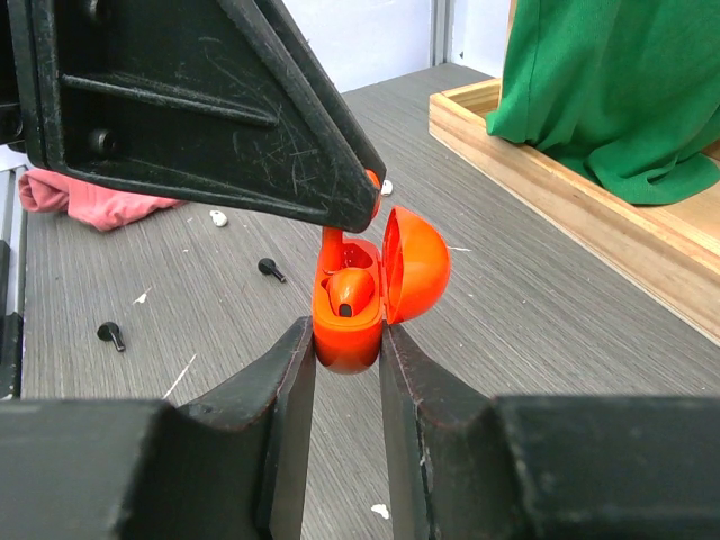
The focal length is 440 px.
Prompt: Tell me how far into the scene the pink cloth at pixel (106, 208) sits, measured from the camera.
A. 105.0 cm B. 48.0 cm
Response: B. 48.0 cm

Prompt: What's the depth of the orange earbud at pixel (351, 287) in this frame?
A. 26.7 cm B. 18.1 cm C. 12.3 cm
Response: C. 12.3 cm

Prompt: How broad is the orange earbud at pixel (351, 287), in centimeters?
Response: 1.4 cm

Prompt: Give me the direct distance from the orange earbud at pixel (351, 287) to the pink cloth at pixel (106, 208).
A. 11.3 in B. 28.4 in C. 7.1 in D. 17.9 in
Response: D. 17.9 in

